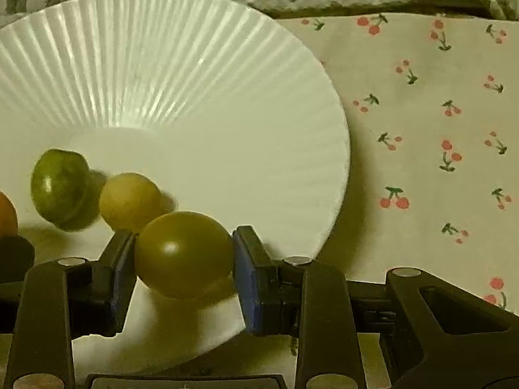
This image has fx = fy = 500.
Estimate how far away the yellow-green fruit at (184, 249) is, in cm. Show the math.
Actual size ~ 2.5 cm
Edges: (184, 211), (184, 298)
Size in the image = 298 - 211 = 87 px
Depth = focal length * actual size / size in the image = 500 * 2.5 / 87 = 14.4 cm
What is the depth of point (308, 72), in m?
0.220
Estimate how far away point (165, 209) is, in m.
0.222
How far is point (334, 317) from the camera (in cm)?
7.5
